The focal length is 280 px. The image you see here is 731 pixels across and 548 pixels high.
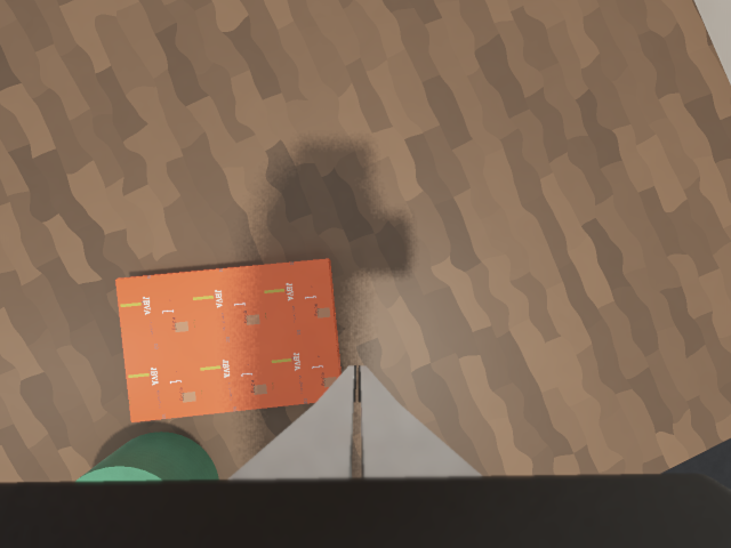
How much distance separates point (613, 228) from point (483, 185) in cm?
14.1

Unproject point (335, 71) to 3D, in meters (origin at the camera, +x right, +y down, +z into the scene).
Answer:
(-0.030, -0.198, 0.273)

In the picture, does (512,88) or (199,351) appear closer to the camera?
(199,351)

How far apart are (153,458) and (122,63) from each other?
0.364 meters

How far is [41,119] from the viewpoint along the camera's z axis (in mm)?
266

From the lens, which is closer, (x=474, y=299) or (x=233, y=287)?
(x=233, y=287)

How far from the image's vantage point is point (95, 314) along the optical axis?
27.0cm

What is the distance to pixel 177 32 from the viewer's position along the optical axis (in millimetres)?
268

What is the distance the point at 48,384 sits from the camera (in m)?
0.269

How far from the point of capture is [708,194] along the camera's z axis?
28.5cm

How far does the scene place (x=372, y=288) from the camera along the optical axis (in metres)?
0.277

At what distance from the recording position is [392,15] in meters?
0.274

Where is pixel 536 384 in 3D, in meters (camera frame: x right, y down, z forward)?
(0.173, 0.112, 0.283)

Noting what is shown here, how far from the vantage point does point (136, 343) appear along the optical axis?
0.251m

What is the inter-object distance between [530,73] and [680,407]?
0.373m

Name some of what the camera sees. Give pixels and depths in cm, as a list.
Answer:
- book [229,339]: 25.4 cm

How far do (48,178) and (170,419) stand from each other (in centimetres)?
25.9
